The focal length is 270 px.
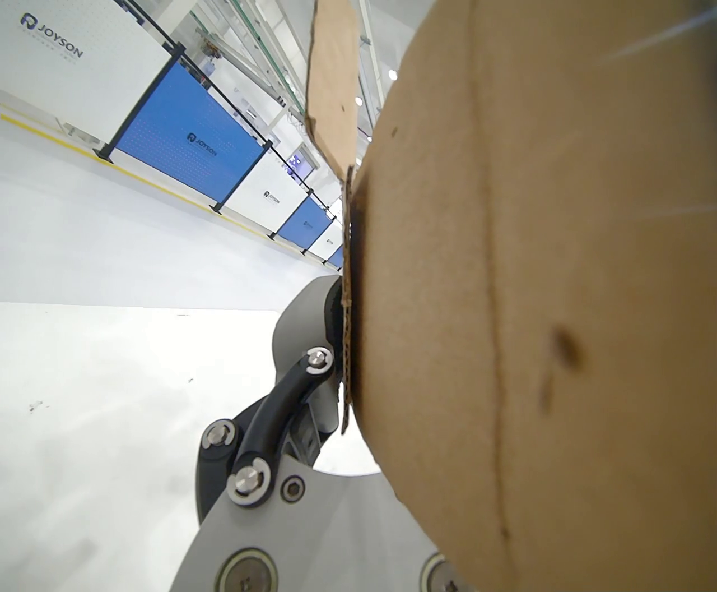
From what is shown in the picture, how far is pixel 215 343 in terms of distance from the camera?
0.49 m

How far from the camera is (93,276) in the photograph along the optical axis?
4.097 feet

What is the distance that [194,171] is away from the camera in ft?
9.66

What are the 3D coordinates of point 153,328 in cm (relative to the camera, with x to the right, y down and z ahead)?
(-30.0, 3.9, 40.1)

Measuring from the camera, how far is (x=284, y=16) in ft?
13.60

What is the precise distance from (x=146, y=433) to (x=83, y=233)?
1.75 metres

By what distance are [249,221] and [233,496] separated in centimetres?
479.6

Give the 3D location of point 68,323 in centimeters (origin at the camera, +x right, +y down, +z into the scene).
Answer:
(-33.8, 2.4, 30.1)

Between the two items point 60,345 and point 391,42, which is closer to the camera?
point 60,345

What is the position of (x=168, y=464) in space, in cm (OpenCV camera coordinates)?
(-19.5, 17.4, 27.7)

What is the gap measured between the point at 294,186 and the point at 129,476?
4.47 metres

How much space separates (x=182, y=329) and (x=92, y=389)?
0.18 metres

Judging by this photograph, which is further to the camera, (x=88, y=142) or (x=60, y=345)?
(x=88, y=142)

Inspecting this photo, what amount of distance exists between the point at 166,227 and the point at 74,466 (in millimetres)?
2486

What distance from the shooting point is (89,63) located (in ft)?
5.56

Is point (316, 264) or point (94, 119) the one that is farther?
point (316, 264)

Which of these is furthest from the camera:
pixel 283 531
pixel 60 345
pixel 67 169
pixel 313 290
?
pixel 67 169

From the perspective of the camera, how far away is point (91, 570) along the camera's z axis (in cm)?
16.9

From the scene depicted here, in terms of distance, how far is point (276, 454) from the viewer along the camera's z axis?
0.07 meters

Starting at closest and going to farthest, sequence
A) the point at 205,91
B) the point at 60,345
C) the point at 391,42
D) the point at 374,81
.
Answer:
the point at 60,345
the point at 205,91
the point at 391,42
the point at 374,81

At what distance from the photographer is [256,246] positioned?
3.76 m

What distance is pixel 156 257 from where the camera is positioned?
1.78 metres

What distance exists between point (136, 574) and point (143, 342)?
27.0 cm
